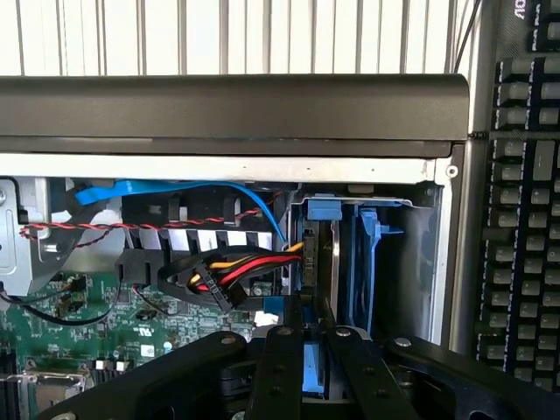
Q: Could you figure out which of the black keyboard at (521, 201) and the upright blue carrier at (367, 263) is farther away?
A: black keyboard
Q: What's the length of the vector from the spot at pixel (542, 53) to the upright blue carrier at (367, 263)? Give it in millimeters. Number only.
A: 228
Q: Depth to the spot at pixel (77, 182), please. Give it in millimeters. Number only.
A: 191
